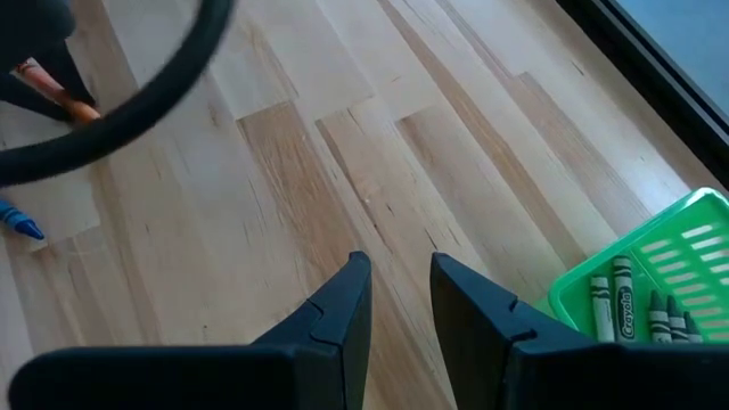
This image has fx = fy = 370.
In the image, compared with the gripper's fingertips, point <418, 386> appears lower.
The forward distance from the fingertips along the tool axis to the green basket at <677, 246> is 8.7 cm.
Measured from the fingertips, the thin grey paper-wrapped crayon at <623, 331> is 16.6 cm away.
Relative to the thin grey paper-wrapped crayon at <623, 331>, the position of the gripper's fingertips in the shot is higher.
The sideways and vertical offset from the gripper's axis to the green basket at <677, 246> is 15.9 cm right and 3.7 cm down.
